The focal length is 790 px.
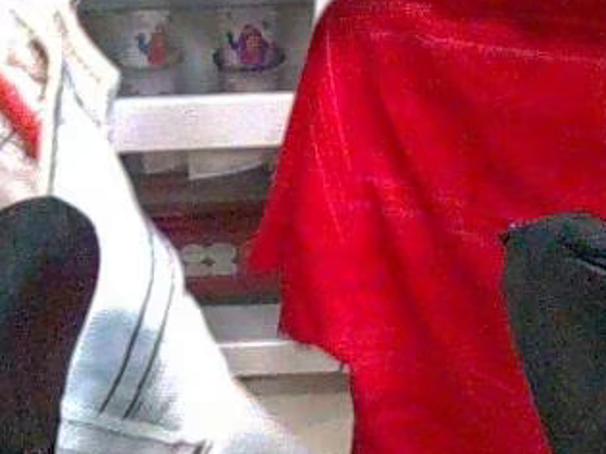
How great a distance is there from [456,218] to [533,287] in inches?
10.46

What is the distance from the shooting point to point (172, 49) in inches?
32.04

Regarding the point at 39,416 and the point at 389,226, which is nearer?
the point at 39,416

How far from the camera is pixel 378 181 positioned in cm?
37.7

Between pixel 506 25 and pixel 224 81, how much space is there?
548 mm

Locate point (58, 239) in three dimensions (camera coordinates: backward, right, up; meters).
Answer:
(-0.087, -0.028, -0.001)

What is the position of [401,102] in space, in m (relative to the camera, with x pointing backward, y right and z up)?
(-0.354, 0.044, 0.056)

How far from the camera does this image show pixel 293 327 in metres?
0.433

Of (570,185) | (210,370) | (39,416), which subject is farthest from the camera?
(570,185)

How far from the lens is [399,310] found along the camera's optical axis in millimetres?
402

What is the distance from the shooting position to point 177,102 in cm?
81.1

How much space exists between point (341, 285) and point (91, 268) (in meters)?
0.307

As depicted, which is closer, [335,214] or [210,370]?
[210,370]

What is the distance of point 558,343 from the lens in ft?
0.297

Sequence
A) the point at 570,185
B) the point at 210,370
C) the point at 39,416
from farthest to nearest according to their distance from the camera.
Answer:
the point at 570,185, the point at 210,370, the point at 39,416

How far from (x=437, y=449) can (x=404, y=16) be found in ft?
0.759

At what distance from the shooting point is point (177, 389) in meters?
0.167

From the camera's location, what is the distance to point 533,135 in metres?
0.323

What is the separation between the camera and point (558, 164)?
1.052ft

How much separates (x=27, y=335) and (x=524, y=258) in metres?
0.061

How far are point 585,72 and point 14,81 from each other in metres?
0.212

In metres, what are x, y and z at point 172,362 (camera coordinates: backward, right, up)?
(-0.166, -0.028, -0.029)
